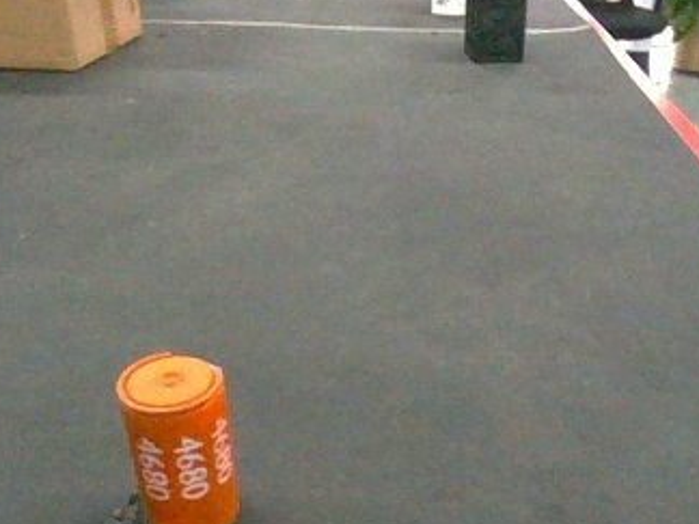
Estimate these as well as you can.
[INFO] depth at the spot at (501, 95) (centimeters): 112.6
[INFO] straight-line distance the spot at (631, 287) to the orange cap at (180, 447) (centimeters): 39.7
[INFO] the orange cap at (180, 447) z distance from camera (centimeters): 36.9
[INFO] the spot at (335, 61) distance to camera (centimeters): 129.5
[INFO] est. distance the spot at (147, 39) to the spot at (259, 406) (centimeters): 103.2
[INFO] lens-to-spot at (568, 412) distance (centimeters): 49.2
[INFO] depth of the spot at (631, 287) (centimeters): 64.1
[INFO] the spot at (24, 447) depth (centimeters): 46.6
